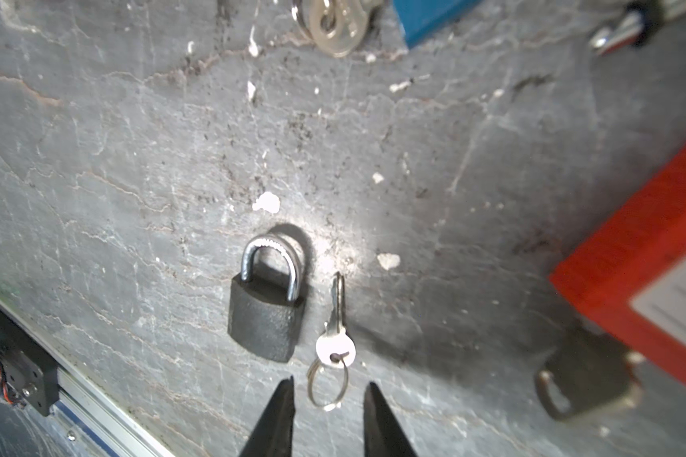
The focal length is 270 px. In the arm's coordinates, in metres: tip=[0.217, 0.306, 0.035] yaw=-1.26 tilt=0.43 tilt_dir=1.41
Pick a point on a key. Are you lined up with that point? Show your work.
Key: pixel (335, 332)
Spot straight below the gripper: (344, 353)
Offset right in the picture: about -0.005 m
Offset up in the picture: about 0.009 m
Picture right, in the arm's axes = (cos(yaw), sin(yaw)) = (cos(-1.26), sin(-1.26)) = (0.306, -0.952)
Picture up, in the arm's axes = (-sin(yaw), cos(yaw)) = (0.952, 0.306)
Move = offset right * picture right + offset up * picture up = -0.005 * (0.306, -0.952) + 0.009 * (0.952, 0.306) = (0.007, 0.008) m
Target = tip + move = (0.217, 0.306) + (0.007, 0.008) = (0.224, 0.314) m
Distance to move = sqrt(0.007^2 + 0.008^2) = 0.011 m
Lined up (within 0.02 m)? 0.011 < 0.02, so yes
